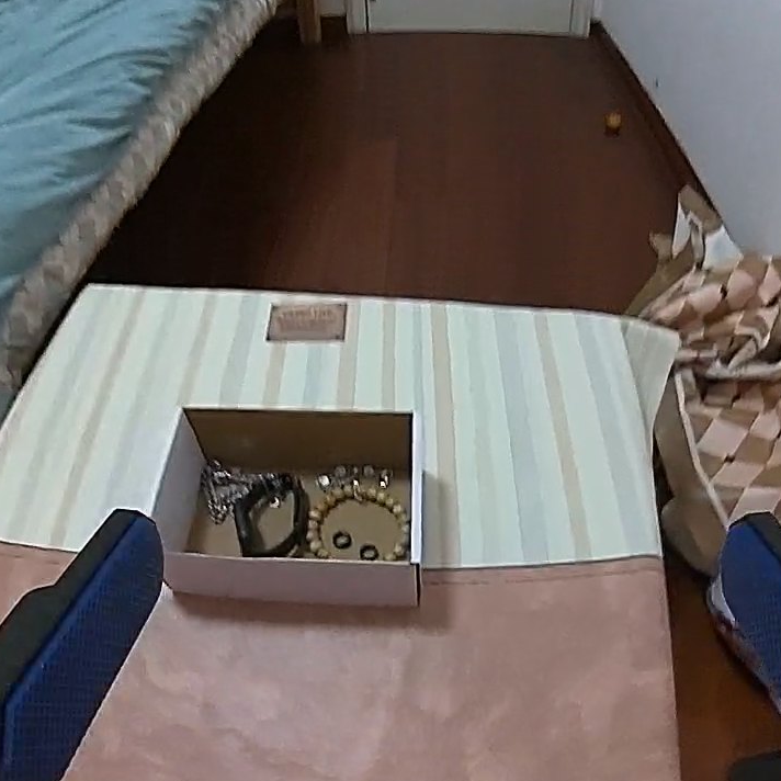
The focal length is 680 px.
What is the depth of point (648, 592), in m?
0.442
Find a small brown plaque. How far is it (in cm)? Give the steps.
Pixel: (320, 317)
Endpoints: (269, 321), (346, 321)
Size in pixels = 346 - 269 = 77 px
True size ≈ 7.5 cm
Depth = focal length × true size / size in pixels = 680 × 7.5 / 77 = 66.2 cm
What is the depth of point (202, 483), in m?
0.497
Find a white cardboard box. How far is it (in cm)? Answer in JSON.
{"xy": [302, 441], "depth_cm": 49.2}
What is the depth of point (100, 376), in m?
0.579
